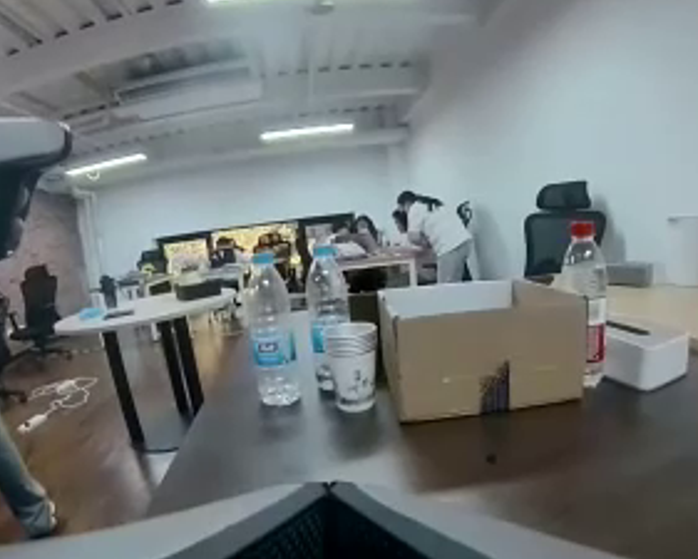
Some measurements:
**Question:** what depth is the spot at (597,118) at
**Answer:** 5.8ft, roughly.

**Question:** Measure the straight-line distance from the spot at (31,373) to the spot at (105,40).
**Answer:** I'd say 10.0ft.

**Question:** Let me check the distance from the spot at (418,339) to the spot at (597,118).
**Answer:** Best guess: 6.9ft.

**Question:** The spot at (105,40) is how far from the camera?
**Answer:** About 7.4ft.

